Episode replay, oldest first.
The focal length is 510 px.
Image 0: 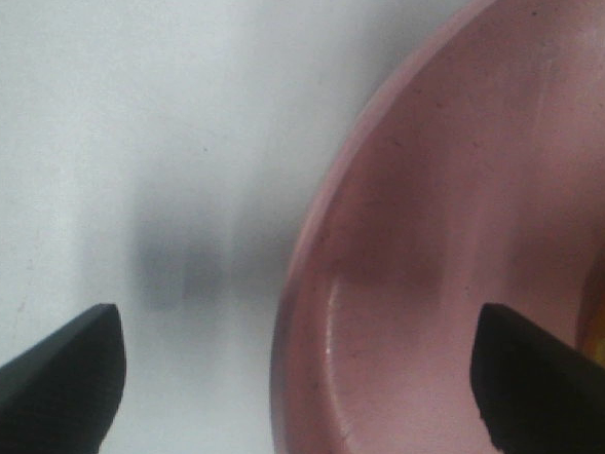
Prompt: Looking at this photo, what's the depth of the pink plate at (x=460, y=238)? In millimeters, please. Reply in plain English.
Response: By my estimate, the pink plate at (x=460, y=238) is 140 millimetres from the camera.

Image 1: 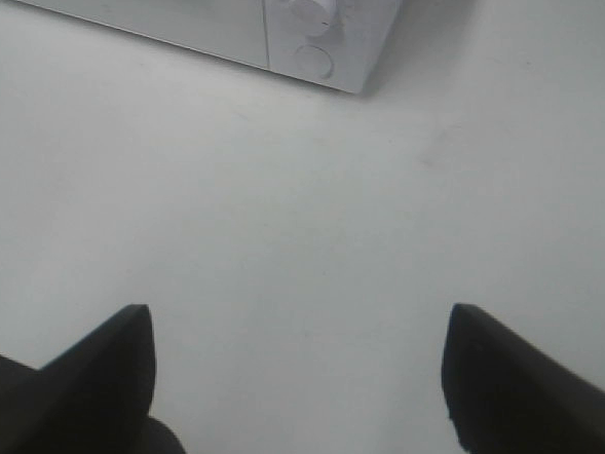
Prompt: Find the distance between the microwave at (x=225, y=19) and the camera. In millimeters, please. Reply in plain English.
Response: The microwave at (x=225, y=19) has a depth from the camera of 453 millimetres.

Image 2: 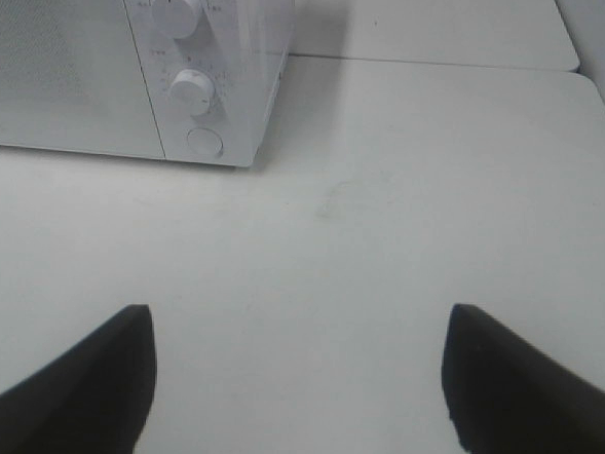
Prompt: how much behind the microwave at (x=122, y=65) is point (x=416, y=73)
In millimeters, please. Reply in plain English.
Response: The difference in camera distance, point (x=416, y=73) minus the microwave at (x=122, y=65), is 212 millimetres.

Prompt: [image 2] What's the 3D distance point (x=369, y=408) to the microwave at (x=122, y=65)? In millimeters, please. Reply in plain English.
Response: Going straight from point (x=369, y=408) to the microwave at (x=122, y=65) covers 353 millimetres.

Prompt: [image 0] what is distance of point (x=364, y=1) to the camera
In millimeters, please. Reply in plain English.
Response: Along the camera's viewing axis, point (x=364, y=1) is 128 millimetres out.

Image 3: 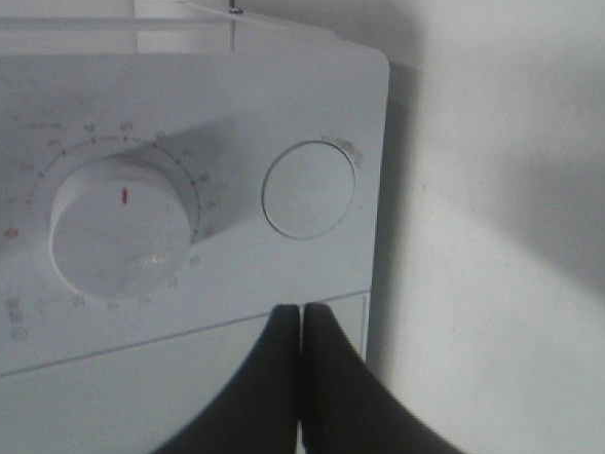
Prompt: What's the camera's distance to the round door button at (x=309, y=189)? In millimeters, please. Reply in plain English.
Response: From the viewpoint of this photo, the round door button at (x=309, y=189) is 179 millimetres away.

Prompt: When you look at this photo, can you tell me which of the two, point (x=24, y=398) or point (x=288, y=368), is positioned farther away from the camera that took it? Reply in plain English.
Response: Of point (x=24, y=398) and point (x=288, y=368), the more remote from the camera is point (x=24, y=398).

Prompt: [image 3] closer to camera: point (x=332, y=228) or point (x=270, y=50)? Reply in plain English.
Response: Out of point (x=332, y=228) and point (x=270, y=50), closest to the camera is point (x=270, y=50).

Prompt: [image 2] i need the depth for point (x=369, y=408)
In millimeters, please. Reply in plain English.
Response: The estimated depth of point (x=369, y=408) from the camera is 374 millimetres.

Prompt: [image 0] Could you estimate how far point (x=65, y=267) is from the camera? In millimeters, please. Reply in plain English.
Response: The camera is separated from point (x=65, y=267) by 134 millimetres.

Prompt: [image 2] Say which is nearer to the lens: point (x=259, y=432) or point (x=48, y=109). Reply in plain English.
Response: Of point (x=48, y=109) and point (x=259, y=432), the one nearer the lens is point (x=259, y=432).

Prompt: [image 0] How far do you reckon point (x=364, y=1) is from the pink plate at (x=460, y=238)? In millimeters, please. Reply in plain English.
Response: A straight line from point (x=364, y=1) to the pink plate at (x=460, y=238) would be 67 millimetres long.

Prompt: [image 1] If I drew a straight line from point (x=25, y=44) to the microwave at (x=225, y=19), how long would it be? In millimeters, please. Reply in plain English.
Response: As the crow flies, point (x=25, y=44) to the microwave at (x=225, y=19) is 234 millimetres.

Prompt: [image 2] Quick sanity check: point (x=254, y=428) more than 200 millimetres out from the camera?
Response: yes

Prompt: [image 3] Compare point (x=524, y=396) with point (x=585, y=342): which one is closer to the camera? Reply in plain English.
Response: Of the two, point (x=524, y=396) and point (x=585, y=342), the one nearest the camera is point (x=585, y=342).

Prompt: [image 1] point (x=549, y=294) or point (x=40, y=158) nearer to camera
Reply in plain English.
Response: In the comparison between point (x=549, y=294) and point (x=40, y=158), the closer to the camera is point (x=549, y=294).

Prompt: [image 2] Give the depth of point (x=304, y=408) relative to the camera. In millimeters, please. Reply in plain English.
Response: The depth at point (x=304, y=408) is 374 millimetres.

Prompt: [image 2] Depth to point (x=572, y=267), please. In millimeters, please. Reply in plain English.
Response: The camera sees point (x=572, y=267) at a depth of 456 millimetres.

